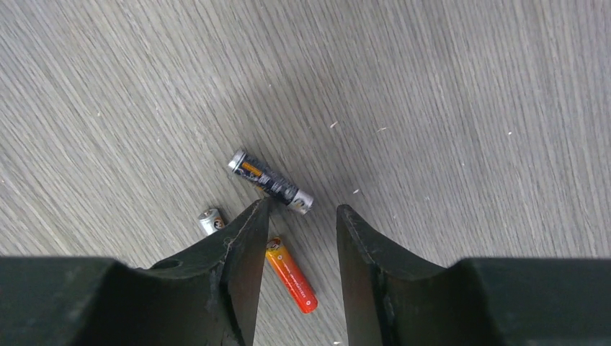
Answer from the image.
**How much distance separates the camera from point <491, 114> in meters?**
0.145

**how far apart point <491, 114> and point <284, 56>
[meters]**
0.099

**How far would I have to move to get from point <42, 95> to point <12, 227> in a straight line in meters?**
0.067

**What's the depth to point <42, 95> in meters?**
0.131

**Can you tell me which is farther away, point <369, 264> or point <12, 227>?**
point <12, 227>

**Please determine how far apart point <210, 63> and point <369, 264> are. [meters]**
0.105

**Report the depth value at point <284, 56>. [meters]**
0.132

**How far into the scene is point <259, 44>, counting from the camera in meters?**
0.130

